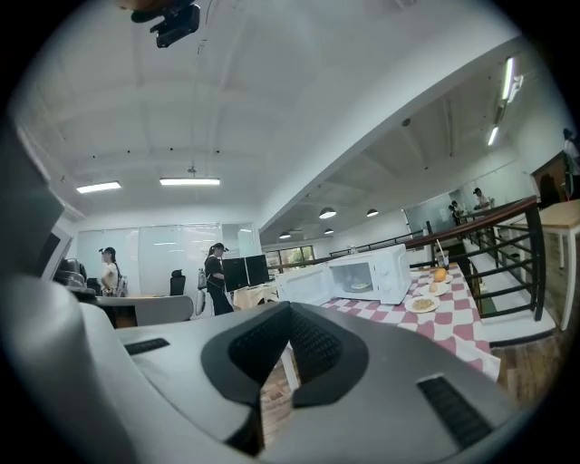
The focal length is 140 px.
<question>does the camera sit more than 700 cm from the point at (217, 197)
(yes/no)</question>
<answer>no</answer>
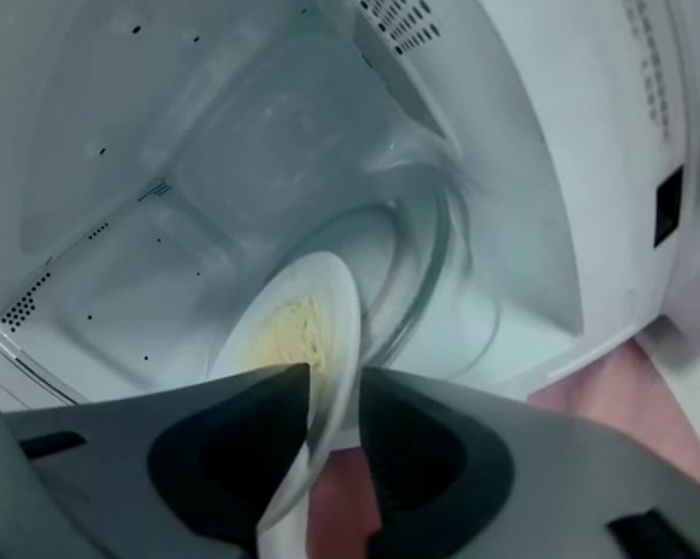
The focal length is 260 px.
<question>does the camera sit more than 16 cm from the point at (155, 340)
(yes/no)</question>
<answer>yes</answer>
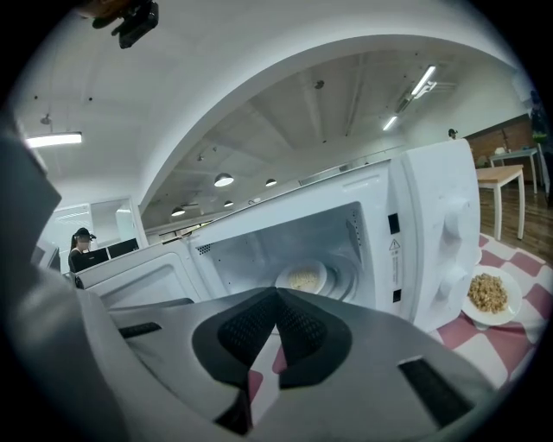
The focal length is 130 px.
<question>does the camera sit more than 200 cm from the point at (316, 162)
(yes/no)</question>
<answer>yes</answer>
